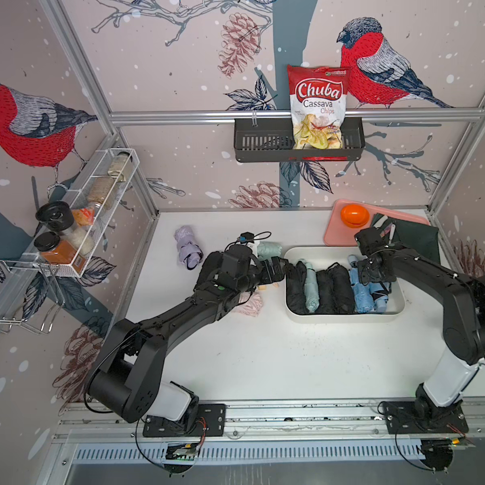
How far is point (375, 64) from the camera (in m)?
0.866
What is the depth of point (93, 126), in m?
0.904
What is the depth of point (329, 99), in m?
0.841
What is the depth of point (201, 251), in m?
1.046
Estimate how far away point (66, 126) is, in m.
0.793
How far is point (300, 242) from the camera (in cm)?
110.6
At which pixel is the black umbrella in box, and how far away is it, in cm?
(295, 288), 92.6 cm
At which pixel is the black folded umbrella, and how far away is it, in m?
(328, 294), 0.924 m
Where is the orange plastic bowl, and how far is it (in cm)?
(352, 216), 115.0 cm
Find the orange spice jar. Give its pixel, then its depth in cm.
(53, 249), 60.5 cm
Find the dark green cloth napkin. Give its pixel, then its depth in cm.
(424, 239), 110.5 cm
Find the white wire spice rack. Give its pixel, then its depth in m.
(69, 235), 0.659 m
